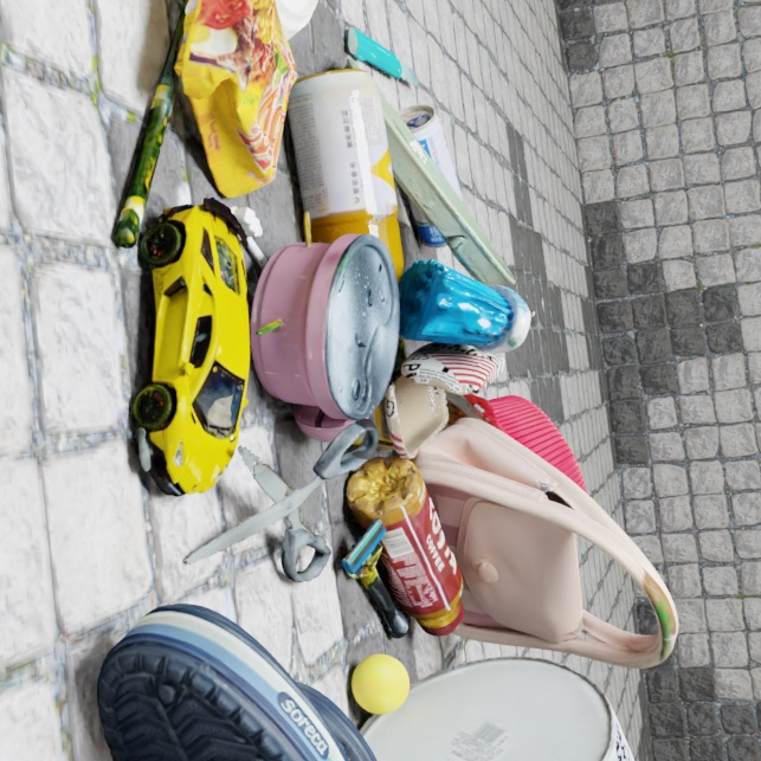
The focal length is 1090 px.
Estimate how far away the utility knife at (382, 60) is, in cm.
103.7
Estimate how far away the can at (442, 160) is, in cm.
105.5
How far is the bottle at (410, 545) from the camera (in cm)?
84.0
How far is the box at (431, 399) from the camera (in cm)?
83.1
